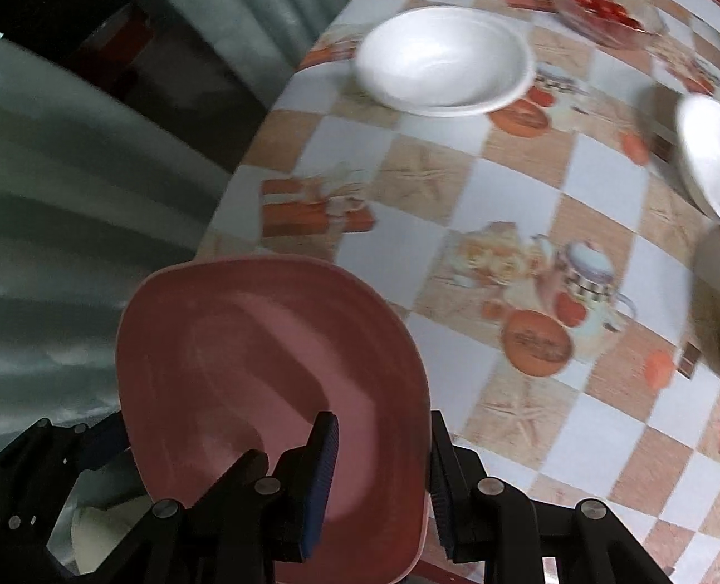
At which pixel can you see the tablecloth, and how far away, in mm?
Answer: x=514, y=187, 224 mm
